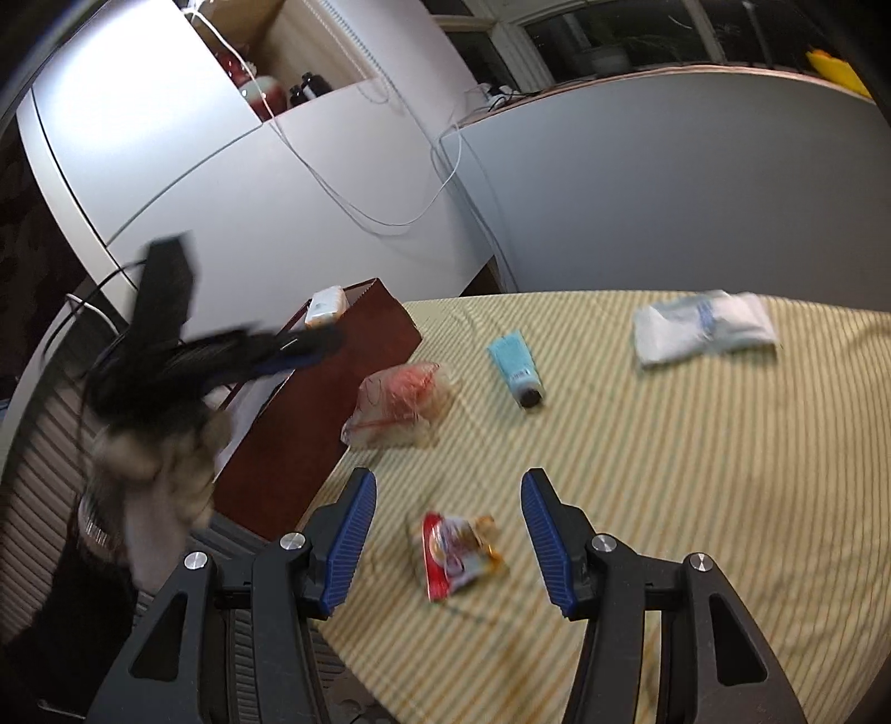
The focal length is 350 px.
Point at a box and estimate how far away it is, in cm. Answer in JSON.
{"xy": [329, 401], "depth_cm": 33.9}
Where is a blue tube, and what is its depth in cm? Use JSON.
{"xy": [514, 370], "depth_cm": 27.6}
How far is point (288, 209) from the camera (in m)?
0.44
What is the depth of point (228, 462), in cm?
25.9
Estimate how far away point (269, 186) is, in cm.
40.8
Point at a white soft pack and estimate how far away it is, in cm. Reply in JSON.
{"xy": [704, 329], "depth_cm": 20.5}
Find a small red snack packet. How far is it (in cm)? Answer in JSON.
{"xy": [454, 548], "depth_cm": 19.9}
